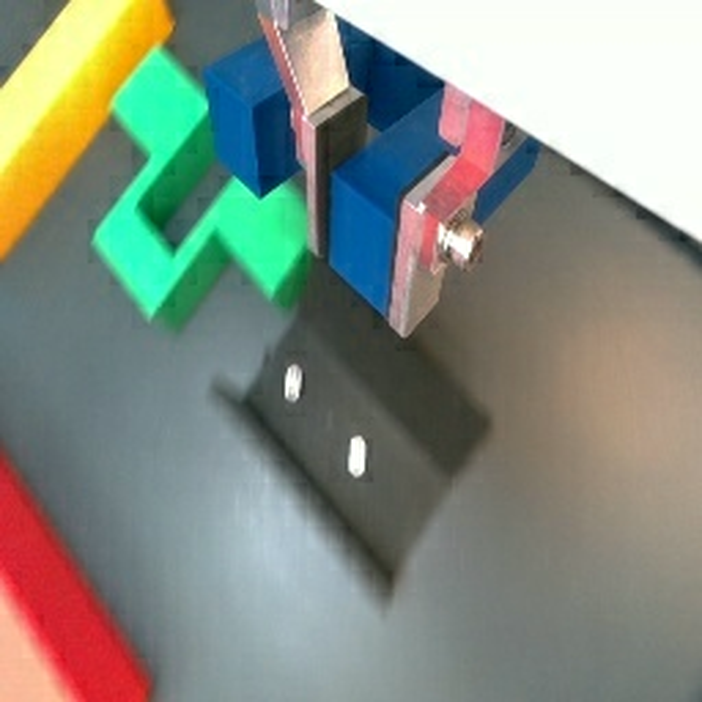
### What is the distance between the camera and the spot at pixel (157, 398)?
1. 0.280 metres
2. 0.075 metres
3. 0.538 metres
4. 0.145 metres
1

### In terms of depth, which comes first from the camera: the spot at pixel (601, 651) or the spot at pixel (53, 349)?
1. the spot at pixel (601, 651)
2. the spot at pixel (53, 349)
1

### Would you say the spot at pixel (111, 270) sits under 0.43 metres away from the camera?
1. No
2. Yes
2

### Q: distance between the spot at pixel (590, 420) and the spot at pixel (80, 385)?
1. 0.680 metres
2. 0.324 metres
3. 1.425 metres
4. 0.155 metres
2

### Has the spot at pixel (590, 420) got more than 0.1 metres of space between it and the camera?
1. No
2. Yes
2

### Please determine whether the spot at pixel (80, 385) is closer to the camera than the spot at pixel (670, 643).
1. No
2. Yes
1

